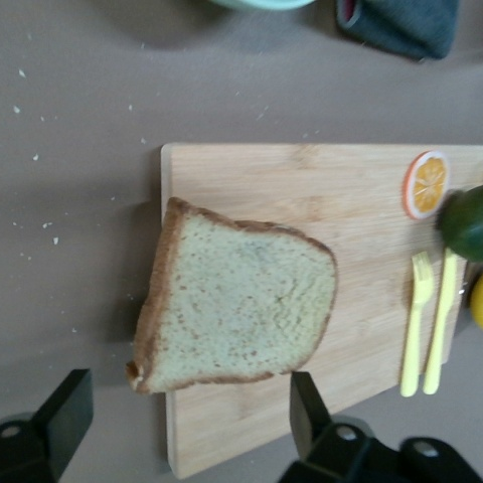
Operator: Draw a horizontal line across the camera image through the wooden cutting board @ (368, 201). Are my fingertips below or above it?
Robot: below
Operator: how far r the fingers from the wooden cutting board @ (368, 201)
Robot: 0.21 m
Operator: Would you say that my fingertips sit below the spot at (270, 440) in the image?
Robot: no
